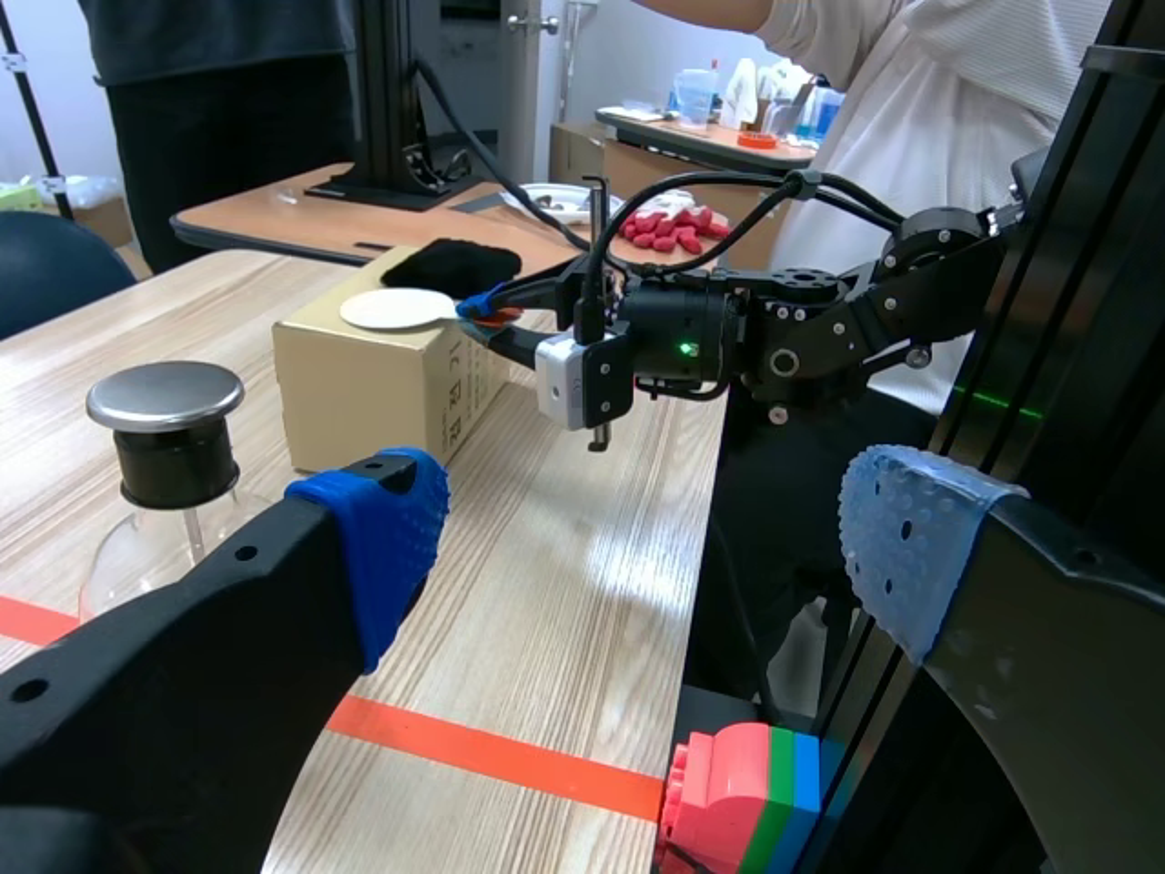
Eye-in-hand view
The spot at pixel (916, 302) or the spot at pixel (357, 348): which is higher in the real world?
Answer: The spot at pixel (916, 302)
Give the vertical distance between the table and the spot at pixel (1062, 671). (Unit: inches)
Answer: 9 in
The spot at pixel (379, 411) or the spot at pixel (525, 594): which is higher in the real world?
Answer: The spot at pixel (379, 411)
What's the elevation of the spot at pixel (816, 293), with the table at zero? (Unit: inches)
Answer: 6 in
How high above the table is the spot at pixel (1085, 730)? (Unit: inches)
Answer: 9 in
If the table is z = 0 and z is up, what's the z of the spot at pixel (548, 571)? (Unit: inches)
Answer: 0 in
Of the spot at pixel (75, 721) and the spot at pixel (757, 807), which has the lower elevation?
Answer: The spot at pixel (757, 807)
